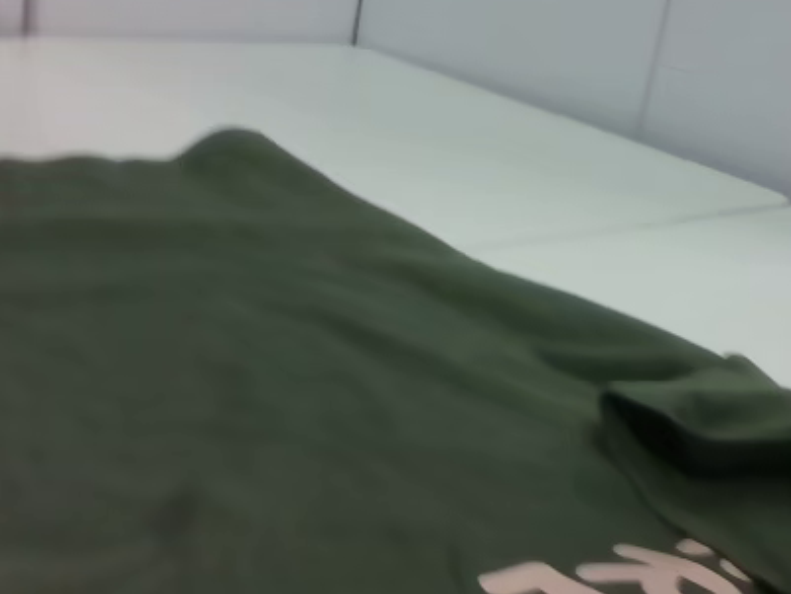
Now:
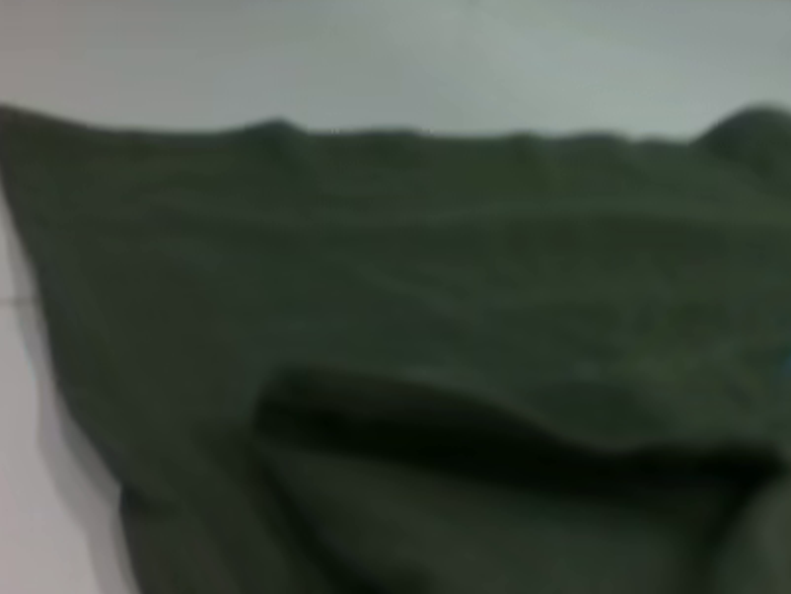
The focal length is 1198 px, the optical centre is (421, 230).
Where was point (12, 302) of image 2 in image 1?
out of view
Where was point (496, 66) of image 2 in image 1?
[40, 119]
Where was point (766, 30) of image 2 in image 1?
[308, 76]
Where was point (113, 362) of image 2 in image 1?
out of view
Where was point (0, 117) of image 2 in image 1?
out of view
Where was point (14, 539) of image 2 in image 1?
out of view
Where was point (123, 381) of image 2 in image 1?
out of view
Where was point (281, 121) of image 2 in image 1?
out of view
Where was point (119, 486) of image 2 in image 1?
out of view
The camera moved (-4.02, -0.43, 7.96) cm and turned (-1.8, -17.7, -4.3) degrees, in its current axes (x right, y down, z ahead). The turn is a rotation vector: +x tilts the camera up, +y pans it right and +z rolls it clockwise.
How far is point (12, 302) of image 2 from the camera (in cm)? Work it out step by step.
In image 1: out of view, so can't triangulate
Depth by eye ~ 40.3 cm
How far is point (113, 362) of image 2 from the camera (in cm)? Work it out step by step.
In image 1: out of view, so can't triangulate
Depth by eye ~ 37.3 cm
